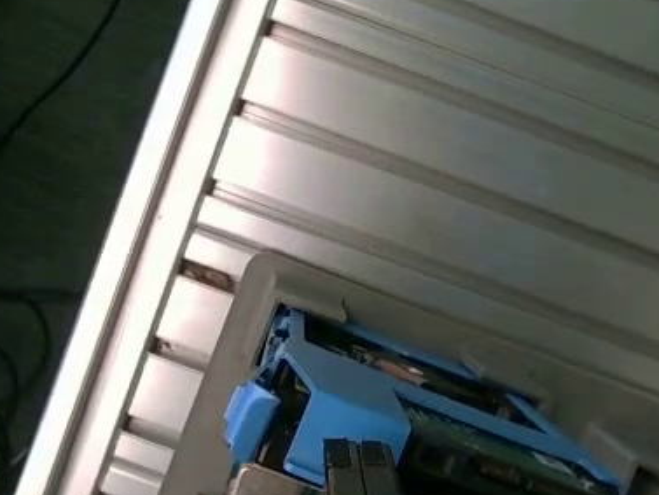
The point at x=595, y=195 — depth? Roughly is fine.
0.33 m
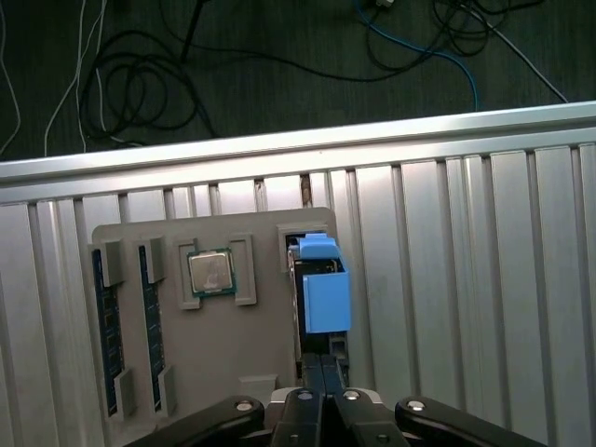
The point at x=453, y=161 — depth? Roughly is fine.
0.32 m
